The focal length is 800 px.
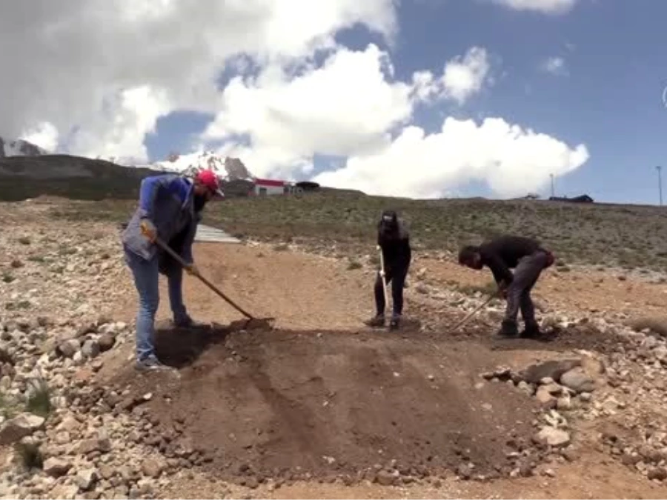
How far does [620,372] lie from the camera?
9344 mm

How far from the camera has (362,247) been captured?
65.2ft

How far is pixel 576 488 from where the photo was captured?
706 cm

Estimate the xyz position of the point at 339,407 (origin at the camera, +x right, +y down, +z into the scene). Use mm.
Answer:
(55, 1541, 7897)

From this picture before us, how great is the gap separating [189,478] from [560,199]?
5640cm

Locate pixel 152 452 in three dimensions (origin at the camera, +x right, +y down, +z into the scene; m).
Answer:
(-1.61, 1.80, 7.21)

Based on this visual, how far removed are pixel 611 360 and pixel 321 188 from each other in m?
65.0

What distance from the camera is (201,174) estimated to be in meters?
8.89

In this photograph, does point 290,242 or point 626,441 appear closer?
point 626,441

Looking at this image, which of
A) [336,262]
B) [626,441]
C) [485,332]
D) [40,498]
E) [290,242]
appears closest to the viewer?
[40,498]

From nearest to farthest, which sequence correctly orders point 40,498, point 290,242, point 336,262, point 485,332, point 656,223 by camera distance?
point 40,498 → point 485,332 → point 336,262 → point 290,242 → point 656,223

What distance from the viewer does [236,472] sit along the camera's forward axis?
6.95 m

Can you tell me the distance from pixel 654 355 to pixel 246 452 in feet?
18.8

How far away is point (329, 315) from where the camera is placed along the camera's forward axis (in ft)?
40.8

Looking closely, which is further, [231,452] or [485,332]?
[485,332]

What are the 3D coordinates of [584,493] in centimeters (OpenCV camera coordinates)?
(220, 213, 698)

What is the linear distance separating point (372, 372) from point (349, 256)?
922cm

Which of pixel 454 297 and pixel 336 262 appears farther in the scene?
pixel 336 262

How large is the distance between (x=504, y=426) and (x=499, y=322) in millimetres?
4079

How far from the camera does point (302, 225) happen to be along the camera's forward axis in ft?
97.0

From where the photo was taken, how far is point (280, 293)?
13926 mm

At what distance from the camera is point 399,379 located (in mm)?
8506

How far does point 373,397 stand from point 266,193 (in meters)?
53.8
